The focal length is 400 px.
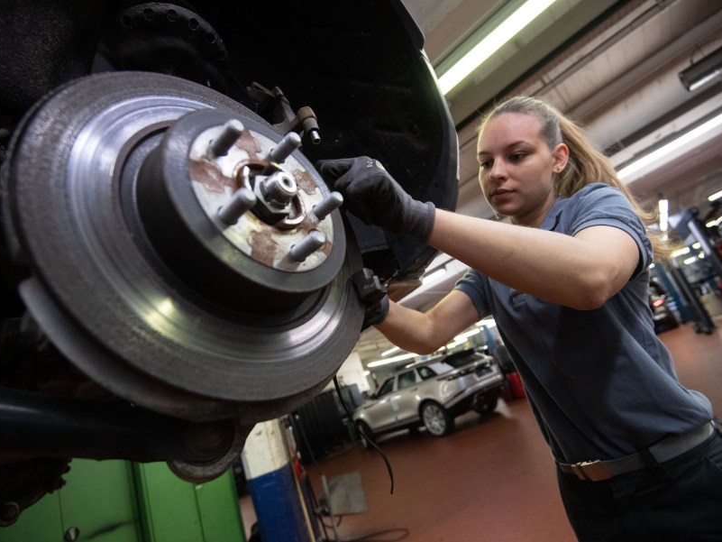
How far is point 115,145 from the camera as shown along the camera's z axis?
0.44 meters

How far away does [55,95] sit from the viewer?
405 mm

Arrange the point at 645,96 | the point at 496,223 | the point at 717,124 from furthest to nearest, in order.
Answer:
the point at 717,124 → the point at 645,96 → the point at 496,223

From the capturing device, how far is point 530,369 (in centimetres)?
103

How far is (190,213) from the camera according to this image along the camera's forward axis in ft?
1.30

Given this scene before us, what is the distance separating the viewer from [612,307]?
90cm

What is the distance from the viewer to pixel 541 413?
1053 mm

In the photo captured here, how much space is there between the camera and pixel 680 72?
3882 millimetres

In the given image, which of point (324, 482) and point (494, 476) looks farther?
point (494, 476)

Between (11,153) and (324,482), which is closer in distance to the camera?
(11,153)

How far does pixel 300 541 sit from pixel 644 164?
604 centimetres

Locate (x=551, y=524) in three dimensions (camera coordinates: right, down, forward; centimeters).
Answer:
(106, 142, 224)

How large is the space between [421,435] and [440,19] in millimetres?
6607

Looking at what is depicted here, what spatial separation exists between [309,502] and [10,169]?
3.31 meters

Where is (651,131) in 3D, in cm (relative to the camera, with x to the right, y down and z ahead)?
(341, -164, 470)

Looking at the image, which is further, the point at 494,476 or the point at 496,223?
the point at 494,476

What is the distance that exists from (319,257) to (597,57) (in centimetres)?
399

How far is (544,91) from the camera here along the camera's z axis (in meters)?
3.61

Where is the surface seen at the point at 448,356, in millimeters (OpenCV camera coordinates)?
(1452, 1422, 6672)

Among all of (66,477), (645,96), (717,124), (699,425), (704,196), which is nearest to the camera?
(699,425)

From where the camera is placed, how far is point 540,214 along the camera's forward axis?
1.07m

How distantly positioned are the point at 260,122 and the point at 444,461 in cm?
465

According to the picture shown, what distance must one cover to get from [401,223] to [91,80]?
44 cm
